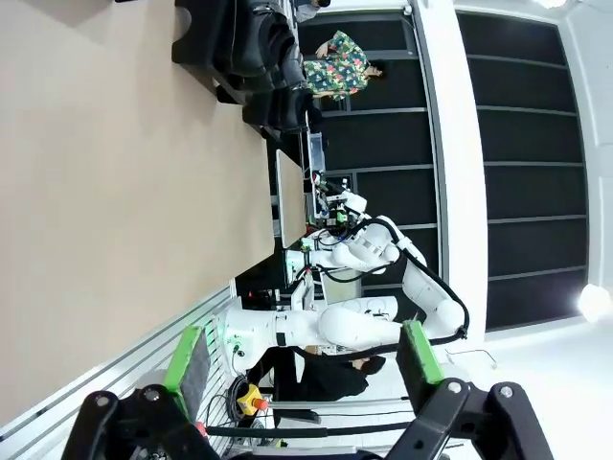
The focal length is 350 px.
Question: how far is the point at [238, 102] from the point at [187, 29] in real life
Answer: 0.199 m

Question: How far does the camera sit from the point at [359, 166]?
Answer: 4.549 m

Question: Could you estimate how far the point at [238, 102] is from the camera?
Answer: 0.674 m

